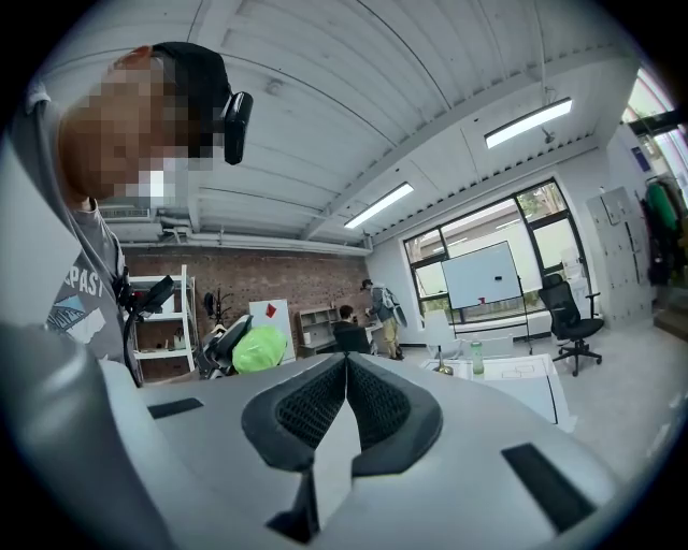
[request] Can you tell how far the spot at 339,134 is from the camera in m?
[reply] 1.29 metres
[request] Check the photo: how much farther is the spot at 402,218 than the spot at 318,146 in m?
[reply] 1.97 metres
[request] From the viewpoint of this shot, is the spot at 233,264 under 5 metres away? Answer yes or no.
[reply] Yes
[request] Is the spot at 273,210 or the spot at 345,271 the nearer one?
[reply] The spot at 273,210
[request] the depth at the spot at 283,244 in m?
[reply] 2.65 metres
[request] How far would I have to move to get from the spot at 339,134 to the spot at 318,146 in a straight line in m?
[reply] 0.24 metres
[request] dist the spot at 273,210 to the spot at 233,264 in m?
[reply] 1.10 metres
